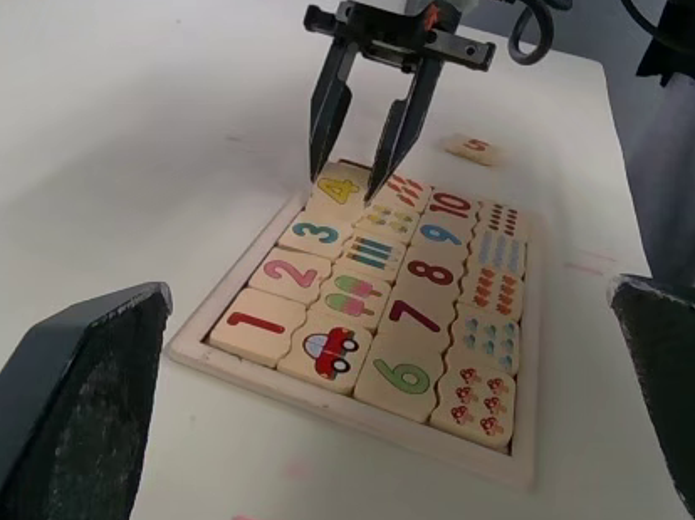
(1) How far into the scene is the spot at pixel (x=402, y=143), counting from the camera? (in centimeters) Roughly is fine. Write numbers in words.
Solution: thirty-five centimetres
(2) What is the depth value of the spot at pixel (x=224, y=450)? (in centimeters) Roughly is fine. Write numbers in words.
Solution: twenty-one centimetres
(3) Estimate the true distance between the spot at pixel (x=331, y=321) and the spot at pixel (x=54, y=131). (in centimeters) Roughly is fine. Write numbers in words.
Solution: twenty centimetres
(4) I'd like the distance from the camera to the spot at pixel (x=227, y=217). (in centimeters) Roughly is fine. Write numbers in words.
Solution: thirty-two centimetres
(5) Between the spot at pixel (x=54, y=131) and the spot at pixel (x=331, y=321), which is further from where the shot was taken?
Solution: the spot at pixel (x=54, y=131)
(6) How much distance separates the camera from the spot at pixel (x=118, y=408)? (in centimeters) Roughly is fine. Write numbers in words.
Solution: eight centimetres
